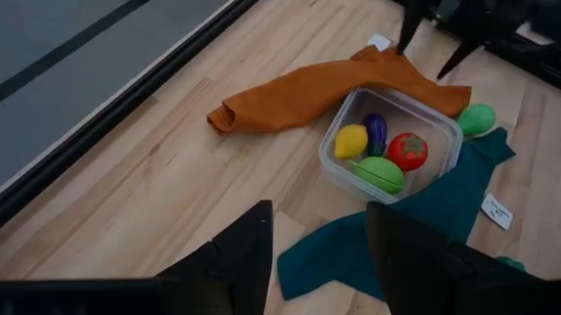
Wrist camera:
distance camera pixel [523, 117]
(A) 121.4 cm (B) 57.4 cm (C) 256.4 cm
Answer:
(B)
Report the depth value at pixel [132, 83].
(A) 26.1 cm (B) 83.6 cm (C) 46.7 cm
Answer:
(C)
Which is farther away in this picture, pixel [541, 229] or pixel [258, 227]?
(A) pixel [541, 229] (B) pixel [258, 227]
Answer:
(A)
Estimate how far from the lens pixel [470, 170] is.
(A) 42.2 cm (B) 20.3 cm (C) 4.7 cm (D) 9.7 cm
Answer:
(A)
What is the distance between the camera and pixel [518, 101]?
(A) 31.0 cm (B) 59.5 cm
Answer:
(B)
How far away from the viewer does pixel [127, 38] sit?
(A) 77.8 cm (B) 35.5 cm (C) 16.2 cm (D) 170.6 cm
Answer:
(D)
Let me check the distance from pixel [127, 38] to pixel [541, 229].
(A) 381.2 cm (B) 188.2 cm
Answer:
(B)
